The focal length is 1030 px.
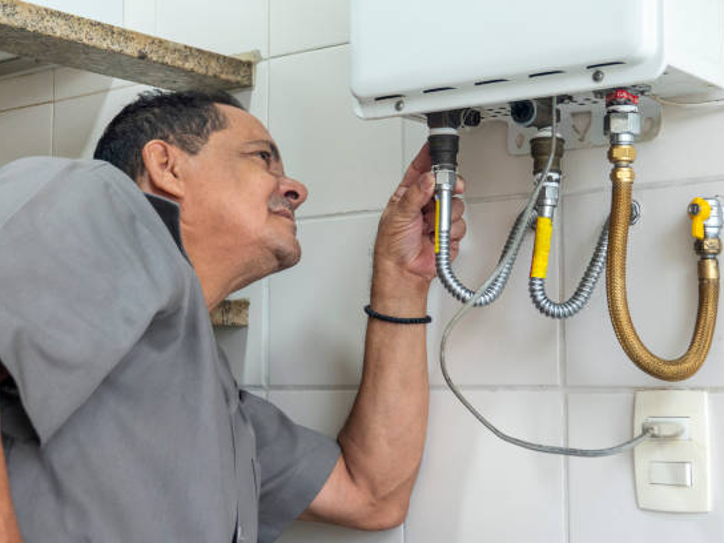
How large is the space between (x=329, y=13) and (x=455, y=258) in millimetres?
389

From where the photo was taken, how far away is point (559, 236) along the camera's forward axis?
45.1 inches

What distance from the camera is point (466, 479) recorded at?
46.9 inches

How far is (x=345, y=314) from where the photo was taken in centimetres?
131

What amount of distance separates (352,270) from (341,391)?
16cm

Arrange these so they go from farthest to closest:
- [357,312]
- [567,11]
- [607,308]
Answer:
[357,312], [607,308], [567,11]

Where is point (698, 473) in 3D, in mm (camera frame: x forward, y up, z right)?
(1028, -201, 335)

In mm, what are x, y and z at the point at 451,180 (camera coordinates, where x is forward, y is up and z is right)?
(1073, 95, 94)

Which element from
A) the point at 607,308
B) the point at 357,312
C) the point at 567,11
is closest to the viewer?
the point at 567,11

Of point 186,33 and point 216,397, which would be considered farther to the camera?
point 186,33

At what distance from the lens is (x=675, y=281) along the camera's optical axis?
1061 mm

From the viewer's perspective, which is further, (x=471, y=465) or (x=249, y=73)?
(x=249, y=73)

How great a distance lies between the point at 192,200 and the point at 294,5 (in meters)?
0.36

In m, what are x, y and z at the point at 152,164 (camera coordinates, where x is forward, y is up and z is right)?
(1.20, 0.13, -0.25)

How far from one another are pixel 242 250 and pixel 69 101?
1.93 feet

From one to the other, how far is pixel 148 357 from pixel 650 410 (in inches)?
20.1

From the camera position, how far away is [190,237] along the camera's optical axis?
1193mm

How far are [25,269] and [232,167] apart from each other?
1.40 feet

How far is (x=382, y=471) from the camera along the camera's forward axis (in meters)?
1.21

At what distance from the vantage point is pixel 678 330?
1057 mm

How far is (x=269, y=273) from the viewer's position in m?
1.24

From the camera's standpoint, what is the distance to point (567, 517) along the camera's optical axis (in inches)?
43.8

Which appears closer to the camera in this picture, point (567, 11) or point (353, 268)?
point (567, 11)
